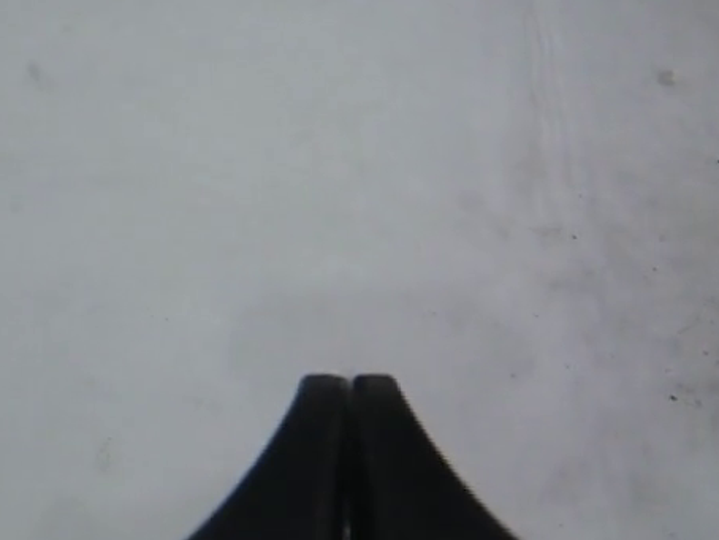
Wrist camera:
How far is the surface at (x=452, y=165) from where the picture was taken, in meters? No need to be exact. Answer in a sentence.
The estimated depth of the surface at (x=452, y=165) from the camera is 0.30 meters.
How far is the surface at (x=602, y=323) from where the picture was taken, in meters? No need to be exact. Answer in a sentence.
The estimated depth of the surface at (x=602, y=323) from the camera is 0.26 meters.
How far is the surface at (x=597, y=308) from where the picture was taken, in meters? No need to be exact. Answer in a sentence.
The estimated depth of the surface at (x=597, y=308) from the camera is 0.26 meters.
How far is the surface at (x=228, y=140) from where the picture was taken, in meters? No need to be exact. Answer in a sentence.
The estimated depth of the surface at (x=228, y=140) from the camera is 0.29 meters.
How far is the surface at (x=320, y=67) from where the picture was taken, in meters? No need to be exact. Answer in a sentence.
The estimated depth of the surface at (x=320, y=67) from the camera is 0.33 meters.
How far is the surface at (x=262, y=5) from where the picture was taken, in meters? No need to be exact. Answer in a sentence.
The estimated depth of the surface at (x=262, y=5) from the camera is 0.35 meters.
